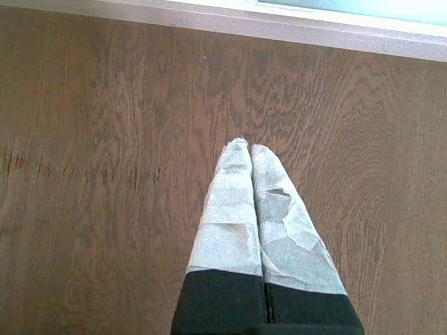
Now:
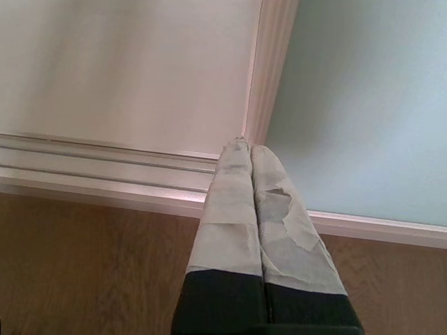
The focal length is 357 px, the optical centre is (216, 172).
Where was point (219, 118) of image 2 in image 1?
out of view
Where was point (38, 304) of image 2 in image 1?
[27, 125]
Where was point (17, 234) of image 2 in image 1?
out of view
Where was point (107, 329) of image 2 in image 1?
[102, 149]
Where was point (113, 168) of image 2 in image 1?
out of view
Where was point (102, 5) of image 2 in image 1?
out of view
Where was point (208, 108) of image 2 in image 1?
out of view
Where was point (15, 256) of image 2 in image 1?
out of view
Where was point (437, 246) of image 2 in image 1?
out of view
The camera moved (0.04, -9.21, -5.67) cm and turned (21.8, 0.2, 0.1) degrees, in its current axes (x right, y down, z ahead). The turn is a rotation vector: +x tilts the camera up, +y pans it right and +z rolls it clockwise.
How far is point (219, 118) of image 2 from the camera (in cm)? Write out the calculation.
Match in image 1: out of view, so can't triangulate
Depth ≈ 70.2 cm
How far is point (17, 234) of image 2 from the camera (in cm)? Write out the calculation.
Match in image 1: out of view, so can't triangulate
Depth ≈ 68.4 cm
